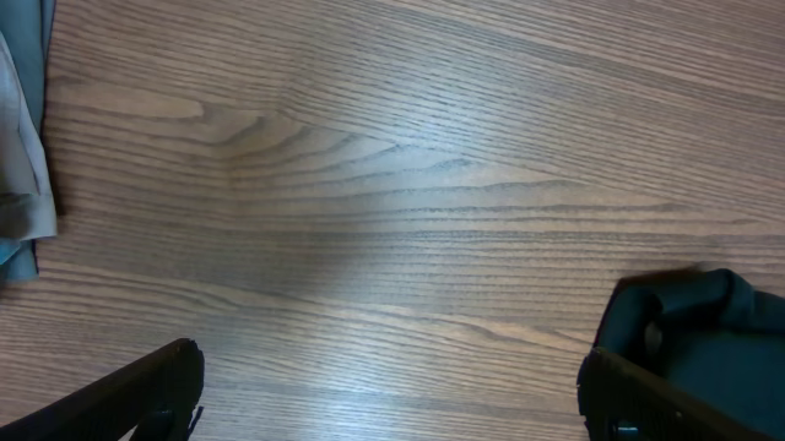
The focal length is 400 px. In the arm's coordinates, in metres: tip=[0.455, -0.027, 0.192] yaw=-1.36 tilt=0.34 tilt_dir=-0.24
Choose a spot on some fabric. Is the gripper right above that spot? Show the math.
Fabric: at (693, 326)
Where the gripper would land: (352, 228)
Offset right in the image ≈ 0.256 m
Offset up in the image ≈ -0.074 m
Image right, in the arm's axes = (cos(yaw), sin(yaw)) = (cos(-1.36), sin(-1.36)) = (0.209, -0.978)
Image up, in the arm's axes = (-sin(yaw), cos(yaw)) = (0.978, 0.209)
Move = offset right · image right + offset up · image up = 0.256 · (0.209, -0.978) + (-0.074) · (0.978, 0.209) = (-0.019, -0.266) m
Goal = tip + move = (0.455, -0.027) + (-0.019, -0.266) = (0.436, -0.293) m
Length of the move = √((-0.019)² + (-0.266)²) = 0.267 m
Lined up (within 0.02 m)? 0.267 ≥ 0.02, so no
